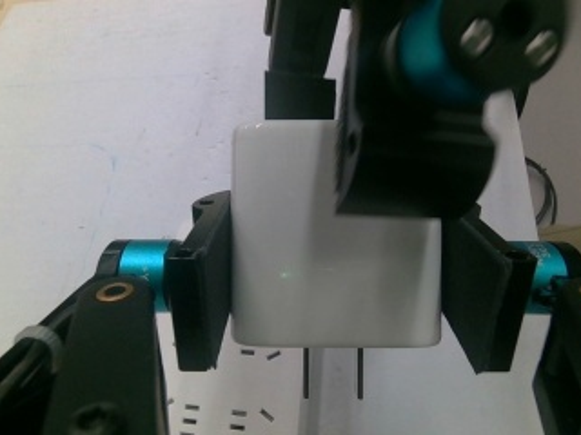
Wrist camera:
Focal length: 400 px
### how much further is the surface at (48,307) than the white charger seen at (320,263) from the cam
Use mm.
187 millimetres

